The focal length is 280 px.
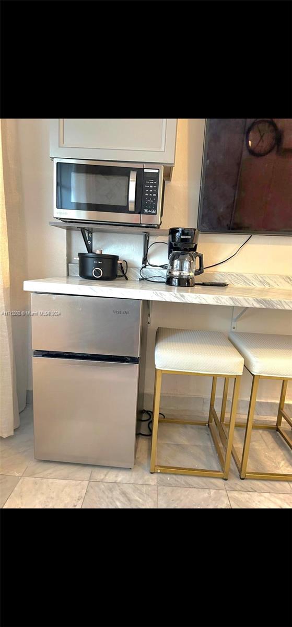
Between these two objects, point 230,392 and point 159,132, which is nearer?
point 159,132

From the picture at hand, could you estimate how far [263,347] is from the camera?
1.30m

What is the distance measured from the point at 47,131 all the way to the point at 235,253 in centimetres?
124

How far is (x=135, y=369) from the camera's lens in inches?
47.4

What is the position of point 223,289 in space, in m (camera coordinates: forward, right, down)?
(1.36, 0.37, -0.11)

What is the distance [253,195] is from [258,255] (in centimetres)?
33

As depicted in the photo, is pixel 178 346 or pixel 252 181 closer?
pixel 178 346

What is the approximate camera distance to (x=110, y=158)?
1.24 meters

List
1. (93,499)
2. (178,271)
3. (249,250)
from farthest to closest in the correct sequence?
(249,250) → (178,271) → (93,499)

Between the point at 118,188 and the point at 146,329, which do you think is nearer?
the point at 118,188

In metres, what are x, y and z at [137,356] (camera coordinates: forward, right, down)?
(1.19, -0.03, 0.18)

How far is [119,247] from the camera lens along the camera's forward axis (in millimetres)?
1657

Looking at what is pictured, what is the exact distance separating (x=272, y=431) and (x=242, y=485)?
21.6 inches

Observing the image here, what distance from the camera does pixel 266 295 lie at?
1.19 meters

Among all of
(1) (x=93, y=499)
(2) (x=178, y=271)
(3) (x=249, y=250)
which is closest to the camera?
(1) (x=93, y=499)

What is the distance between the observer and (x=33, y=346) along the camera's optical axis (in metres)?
1.20

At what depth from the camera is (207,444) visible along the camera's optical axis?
1.56 meters

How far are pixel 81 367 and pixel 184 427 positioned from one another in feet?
2.75

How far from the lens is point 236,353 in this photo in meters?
1.23

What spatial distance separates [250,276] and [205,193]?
0.53 metres

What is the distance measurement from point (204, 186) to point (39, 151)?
931mm

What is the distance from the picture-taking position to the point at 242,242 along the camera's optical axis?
1.63 m

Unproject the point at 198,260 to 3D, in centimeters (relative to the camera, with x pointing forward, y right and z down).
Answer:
(166, 30, -31)
